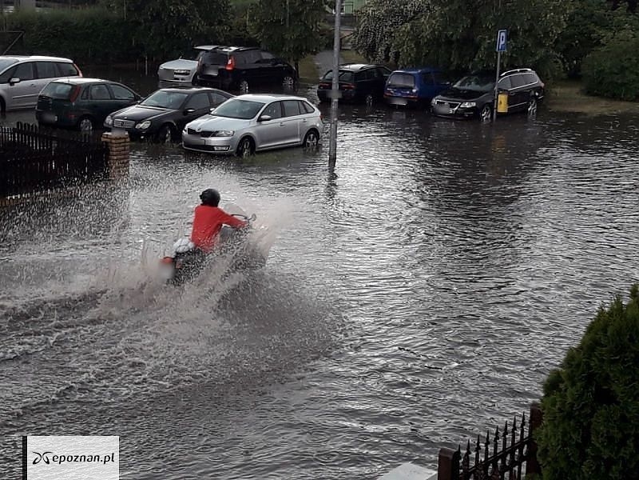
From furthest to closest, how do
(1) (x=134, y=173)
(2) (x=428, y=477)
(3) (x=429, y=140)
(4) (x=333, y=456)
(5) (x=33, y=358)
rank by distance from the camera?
(3) (x=429, y=140) > (1) (x=134, y=173) > (5) (x=33, y=358) > (4) (x=333, y=456) > (2) (x=428, y=477)

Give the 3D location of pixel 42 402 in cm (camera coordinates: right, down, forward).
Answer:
(-248, 145, 838)

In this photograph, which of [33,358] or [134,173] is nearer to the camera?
[33,358]

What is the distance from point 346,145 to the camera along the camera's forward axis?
79.3 ft

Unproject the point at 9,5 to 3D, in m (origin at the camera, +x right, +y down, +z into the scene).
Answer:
(-16.12, -12.18, 48.47)

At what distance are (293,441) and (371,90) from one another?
1033 inches

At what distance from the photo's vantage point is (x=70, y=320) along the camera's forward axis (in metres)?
10.4

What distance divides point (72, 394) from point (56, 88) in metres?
16.6

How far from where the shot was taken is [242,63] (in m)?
34.8

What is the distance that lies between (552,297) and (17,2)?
41885 mm

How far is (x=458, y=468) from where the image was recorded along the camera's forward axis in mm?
5387

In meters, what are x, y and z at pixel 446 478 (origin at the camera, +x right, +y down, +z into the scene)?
(0.72, 1.36, 5.32)

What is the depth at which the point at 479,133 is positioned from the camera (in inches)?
1074

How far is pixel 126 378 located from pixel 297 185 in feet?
33.8

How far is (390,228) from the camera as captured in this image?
1559 centimetres

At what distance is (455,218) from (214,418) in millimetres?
9085

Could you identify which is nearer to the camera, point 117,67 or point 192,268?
point 192,268

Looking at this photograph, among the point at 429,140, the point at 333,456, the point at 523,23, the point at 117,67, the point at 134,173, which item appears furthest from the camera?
the point at 117,67

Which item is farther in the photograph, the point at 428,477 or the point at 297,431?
the point at 297,431

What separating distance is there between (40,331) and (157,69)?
109 feet

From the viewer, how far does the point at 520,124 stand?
29.3 m

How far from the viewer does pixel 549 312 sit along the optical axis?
11.6 meters

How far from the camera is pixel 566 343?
10422 millimetres
